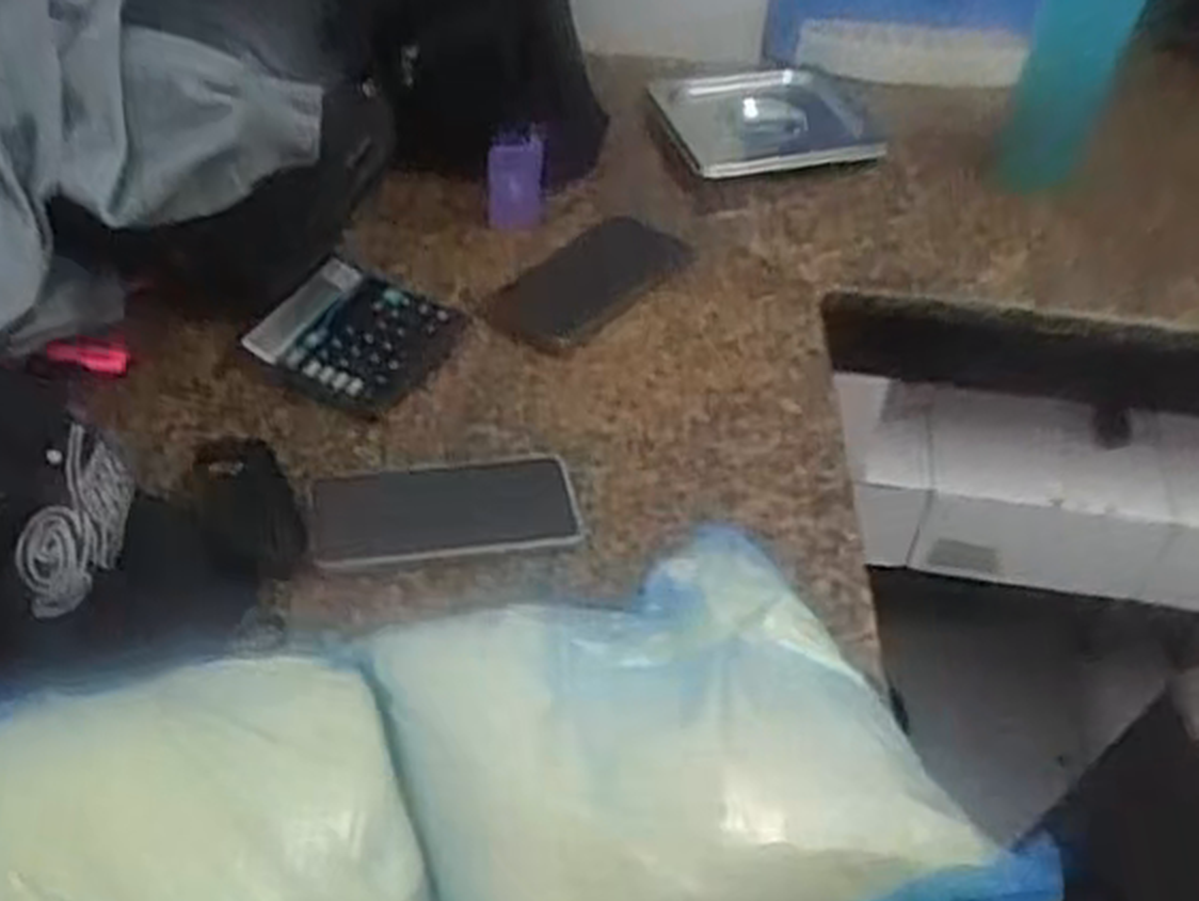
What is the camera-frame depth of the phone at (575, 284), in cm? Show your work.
Edges: (511, 337), (660, 230)
True size across the line of sight ≈ 14.1 cm
Apparent size = √((660 − 511)² + (337 − 230)²) = 183 px
Focal length ≈ 1290 px
Distance from the camera = focal length × true size / apparent size = 1290 × 14.1 / 183 = 99.4 cm
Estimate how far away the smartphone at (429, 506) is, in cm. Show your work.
Edges: (308, 526), (576, 497)
True size across the line of sight ≈ 17.1 cm
Apparent size = √((576 − 308)² + (526 − 497)²) = 270 px
Distance from the camera = focal length × true size / apparent size = 1290 × 17.1 / 270 = 81.7 cm
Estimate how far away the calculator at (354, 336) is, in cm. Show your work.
Edges: (241, 345), (469, 322)
True size across the line of sight ≈ 16.6 cm
Apparent size = √((469 − 241)² + (345 − 322)²) = 229 px
Distance from the camera = focal length × true size / apparent size = 1290 × 16.6 / 229 = 93.5 cm
